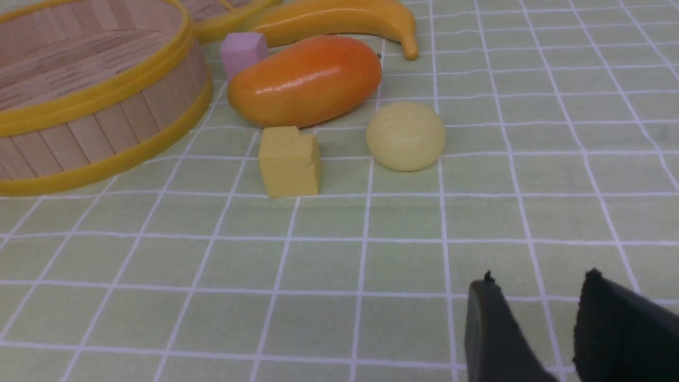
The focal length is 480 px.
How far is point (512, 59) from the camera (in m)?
0.436
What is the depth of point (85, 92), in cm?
32.6
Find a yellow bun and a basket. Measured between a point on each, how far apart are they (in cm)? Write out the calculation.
Yellow bun: at (406, 128), depth ≈ 32.2 cm
Basket: at (107, 81), depth ≈ 33.4 cm
Offset across the image ≈ 20.8 cm
Depth offset = 33.4 − 32.2 = 1.2 cm
Total distance = √(offset across the image² + depth offset²) = √(20.8² + 1.2²) = 20.8 cm
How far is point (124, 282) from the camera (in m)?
0.291
